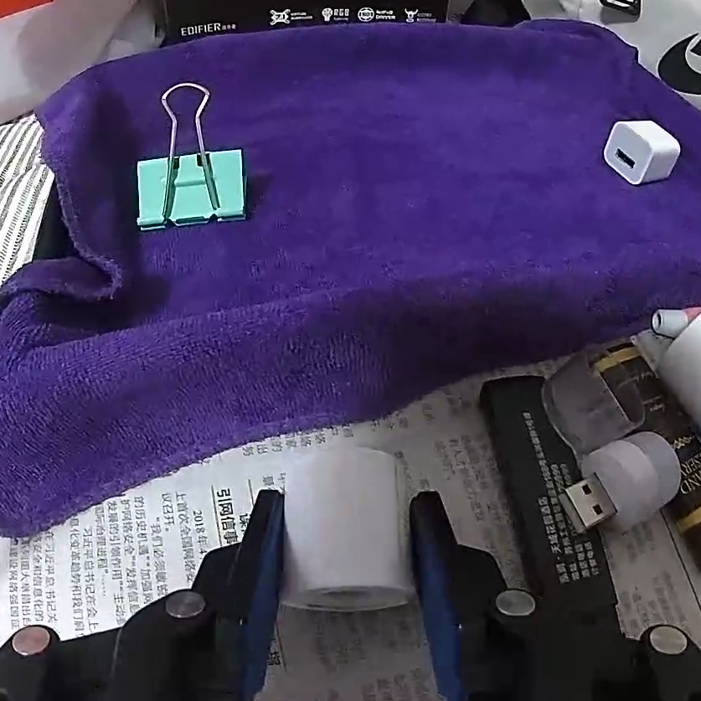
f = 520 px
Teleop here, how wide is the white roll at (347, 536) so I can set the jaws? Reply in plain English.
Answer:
The physical width of the white roll at (347, 536) comes out to 26 mm.
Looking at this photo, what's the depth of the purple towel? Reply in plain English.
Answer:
The z-distance from the camera to the purple towel is 184 mm.
